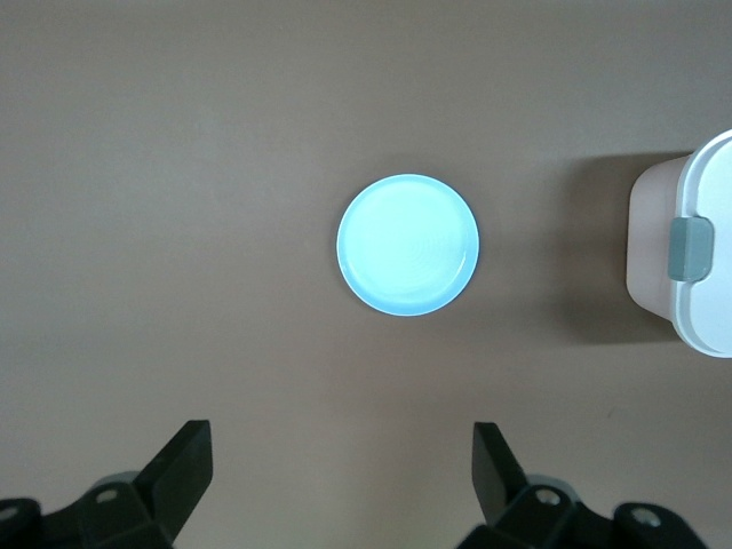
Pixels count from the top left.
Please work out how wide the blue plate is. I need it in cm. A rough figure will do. Approximately 19cm
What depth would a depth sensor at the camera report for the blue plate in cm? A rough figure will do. Approximately 59cm
